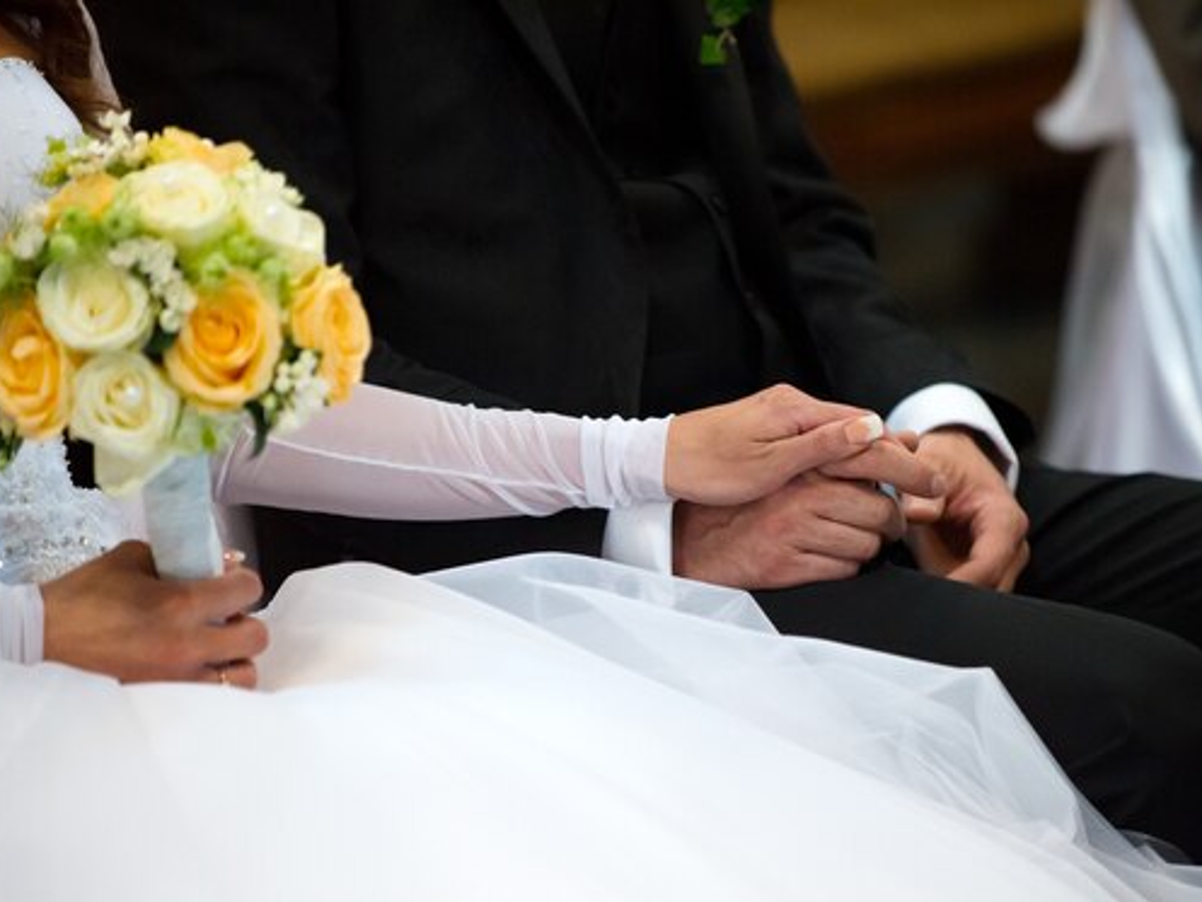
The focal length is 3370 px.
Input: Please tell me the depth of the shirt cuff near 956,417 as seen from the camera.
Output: 2.33 m
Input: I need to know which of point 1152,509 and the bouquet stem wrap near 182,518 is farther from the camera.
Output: point 1152,509
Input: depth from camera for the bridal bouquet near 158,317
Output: 1.73 m
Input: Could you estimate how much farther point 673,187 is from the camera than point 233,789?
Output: 0.62 m
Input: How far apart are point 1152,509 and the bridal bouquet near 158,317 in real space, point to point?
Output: 0.85 m
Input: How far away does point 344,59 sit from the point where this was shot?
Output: 2.19 m
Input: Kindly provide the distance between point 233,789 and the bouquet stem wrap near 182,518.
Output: 0.19 m
